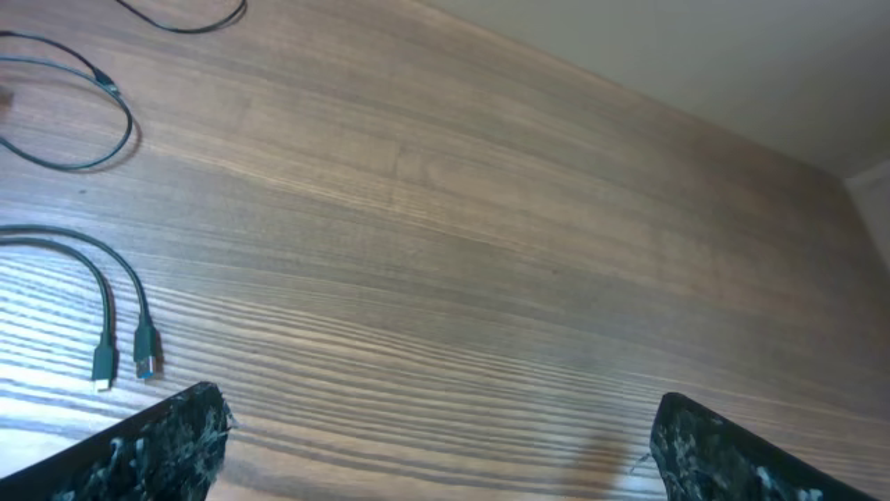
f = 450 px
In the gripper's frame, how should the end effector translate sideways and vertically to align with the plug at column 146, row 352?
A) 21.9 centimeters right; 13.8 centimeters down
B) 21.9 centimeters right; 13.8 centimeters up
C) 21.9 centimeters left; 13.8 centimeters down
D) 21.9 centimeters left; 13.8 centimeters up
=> C
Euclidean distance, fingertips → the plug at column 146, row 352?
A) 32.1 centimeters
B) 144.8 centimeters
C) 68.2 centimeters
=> A
